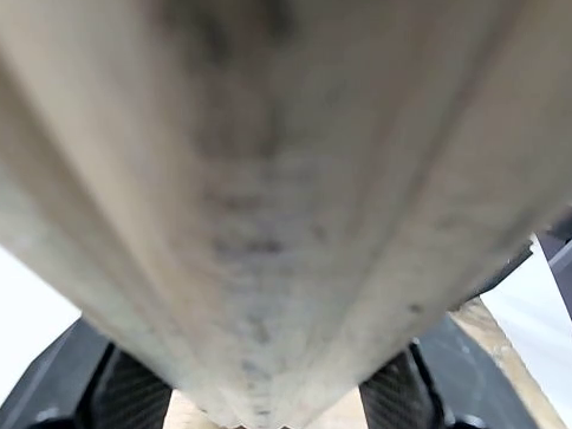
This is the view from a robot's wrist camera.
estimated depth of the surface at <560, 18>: 2.9cm.
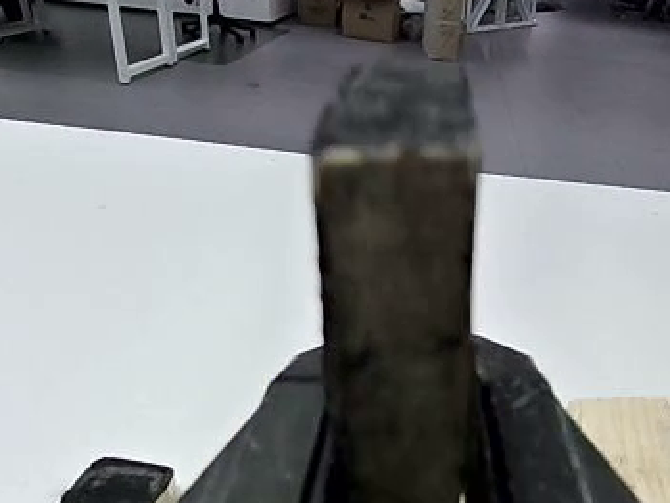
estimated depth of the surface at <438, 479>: 5.9cm.
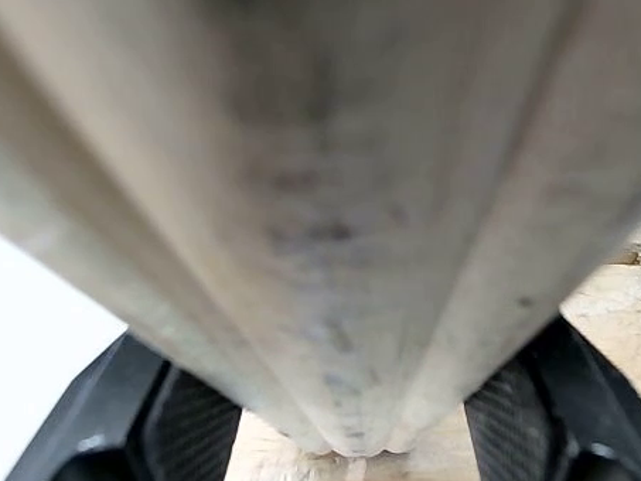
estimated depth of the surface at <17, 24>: 3.2cm.
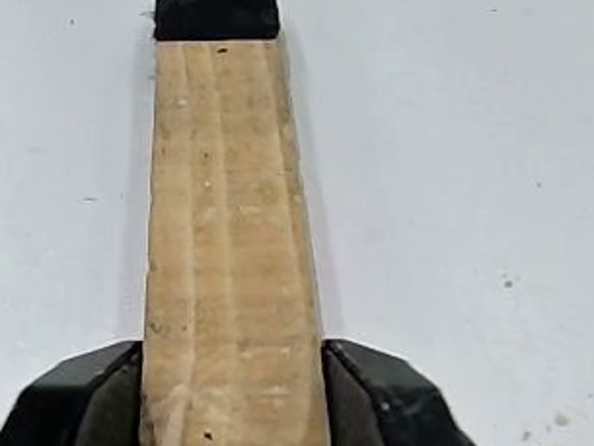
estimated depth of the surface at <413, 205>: 13.1cm.
